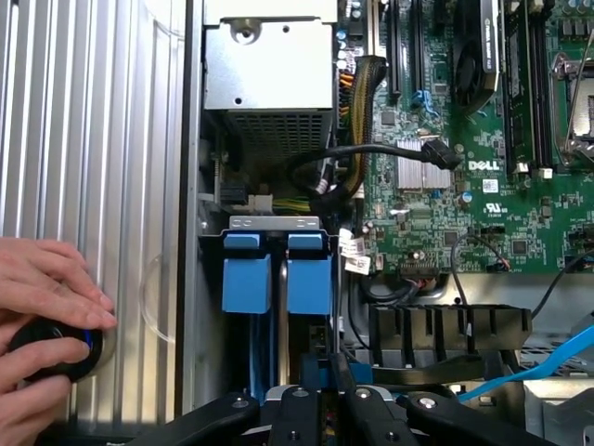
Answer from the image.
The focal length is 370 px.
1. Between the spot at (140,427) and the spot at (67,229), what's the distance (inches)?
7.8 inches
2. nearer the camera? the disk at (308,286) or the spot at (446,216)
The disk at (308,286)
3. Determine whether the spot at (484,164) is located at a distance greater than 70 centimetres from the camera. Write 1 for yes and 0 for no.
0
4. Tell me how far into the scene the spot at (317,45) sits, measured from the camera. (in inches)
7.0 inches
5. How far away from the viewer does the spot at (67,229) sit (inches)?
13.8 inches
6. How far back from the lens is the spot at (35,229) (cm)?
35.1 centimetres
